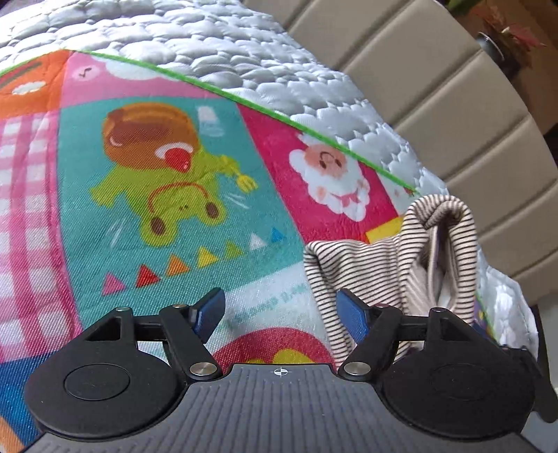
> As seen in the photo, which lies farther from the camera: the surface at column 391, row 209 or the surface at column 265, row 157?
the surface at column 391, row 209
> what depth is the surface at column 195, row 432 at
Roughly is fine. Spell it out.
four centimetres
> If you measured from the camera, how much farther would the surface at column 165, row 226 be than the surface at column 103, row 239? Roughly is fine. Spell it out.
three centimetres
